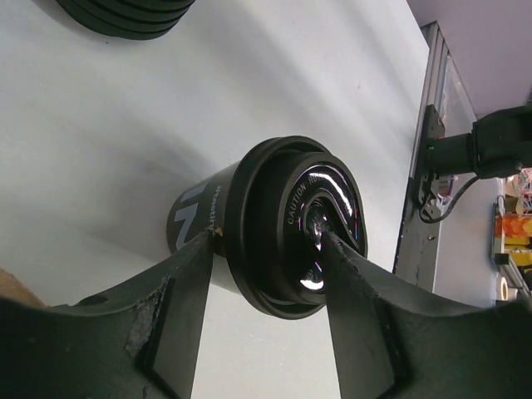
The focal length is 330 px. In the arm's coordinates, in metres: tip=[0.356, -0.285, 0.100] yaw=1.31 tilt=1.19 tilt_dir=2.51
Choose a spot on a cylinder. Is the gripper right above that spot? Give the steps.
Cylinder: at (253, 205)
Going straight down, the gripper lands at: (264, 240)
Gap right in the picture ≈ -0.013 m
Gap up in the picture ≈ 0.014 m
Picture right, in the arm's axes = (cos(yaw), sin(yaw)) = (cos(1.31), sin(1.31)) = (0.258, 0.966)
Picture up, in the arm's axes = (-sin(yaw), cos(yaw)) = (-0.966, 0.258)
Move = gap right × picture right + gap up × picture up = -0.013 × (0.258, 0.966) + 0.014 × (-0.966, 0.258) = (-0.017, -0.009) m
Target = tip + move = (0.356, -0.285) + (-0.017, -0.009) = (0.339, -0.294) m
Length of the move = √((-0.017)² + (-0.009)²) = 0.019 m
Lined up (within 0.02 m)? 0.019 < 0.02, so yes
